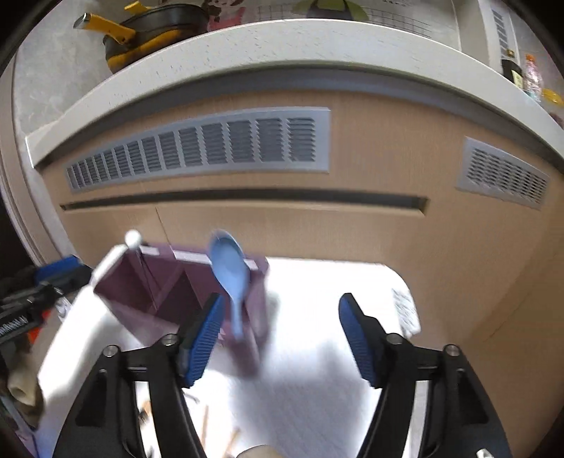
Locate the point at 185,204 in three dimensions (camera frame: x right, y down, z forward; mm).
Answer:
(-155, -56, 326)

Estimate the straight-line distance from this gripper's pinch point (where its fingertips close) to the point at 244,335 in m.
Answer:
0.046

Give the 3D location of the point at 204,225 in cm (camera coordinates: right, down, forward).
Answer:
(-12.7, -2.3, 34.4)

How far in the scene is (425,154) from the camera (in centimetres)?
21.7

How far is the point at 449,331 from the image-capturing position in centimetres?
45.4

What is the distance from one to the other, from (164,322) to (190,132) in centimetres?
23.5

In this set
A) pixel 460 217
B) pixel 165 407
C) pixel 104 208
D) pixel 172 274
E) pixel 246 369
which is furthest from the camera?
pixel 104 208

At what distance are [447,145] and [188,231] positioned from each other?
16.78 inches

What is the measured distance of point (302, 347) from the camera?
22.9 cm

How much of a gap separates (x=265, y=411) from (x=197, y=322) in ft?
0.535

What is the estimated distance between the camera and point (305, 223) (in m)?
0.312

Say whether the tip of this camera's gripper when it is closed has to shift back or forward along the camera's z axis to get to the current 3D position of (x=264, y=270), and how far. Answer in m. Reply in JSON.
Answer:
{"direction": "forward", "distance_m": 0.061}

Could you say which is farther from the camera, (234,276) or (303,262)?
(303,262)

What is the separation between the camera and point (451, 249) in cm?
29.1

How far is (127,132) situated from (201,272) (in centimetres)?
26.7

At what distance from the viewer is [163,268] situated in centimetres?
21.9

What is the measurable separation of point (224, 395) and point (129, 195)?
0.368 m

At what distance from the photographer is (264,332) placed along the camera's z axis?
0.244 meters

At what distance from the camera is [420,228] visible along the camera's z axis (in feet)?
0.922

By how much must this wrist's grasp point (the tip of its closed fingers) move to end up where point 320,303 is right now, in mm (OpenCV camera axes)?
(52, 49, 149)

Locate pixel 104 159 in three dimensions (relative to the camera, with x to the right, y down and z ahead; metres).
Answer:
(-0.327, -0.149, 0.284)

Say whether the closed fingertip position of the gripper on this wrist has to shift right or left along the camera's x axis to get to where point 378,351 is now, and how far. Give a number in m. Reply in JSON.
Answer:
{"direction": "right", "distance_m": 0.036}

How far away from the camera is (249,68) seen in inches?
7.21

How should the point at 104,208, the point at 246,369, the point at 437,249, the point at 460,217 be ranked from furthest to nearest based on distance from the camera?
the point at 104,208 → the point at 437,249 → the point at 460,217 → the point at 246,369

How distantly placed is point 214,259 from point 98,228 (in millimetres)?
456

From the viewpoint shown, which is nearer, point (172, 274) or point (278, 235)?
point (172, 274)

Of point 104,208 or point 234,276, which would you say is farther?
point 104,208
